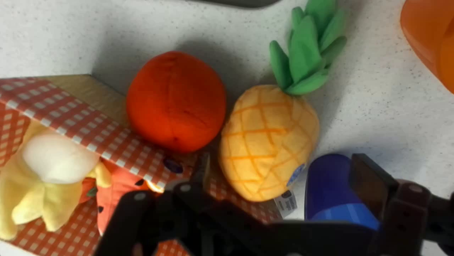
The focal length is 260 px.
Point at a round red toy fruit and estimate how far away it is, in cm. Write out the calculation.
Pixel: (176, 101)
Endpoints: (133, 79), (222, 124)
Size in pixels = √((222 - 133)² + (124 - 79)²) = 100 px
Real size ≈ 7.7 cm
Distance = focal length · real size / size in pixels = 260 · 7.7 / 100 = 20.0 cm
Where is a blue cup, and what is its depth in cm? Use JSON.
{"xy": [328, 188], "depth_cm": 22.2}
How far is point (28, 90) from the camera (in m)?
0.179
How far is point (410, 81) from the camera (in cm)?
23.0
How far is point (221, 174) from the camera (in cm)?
24.3
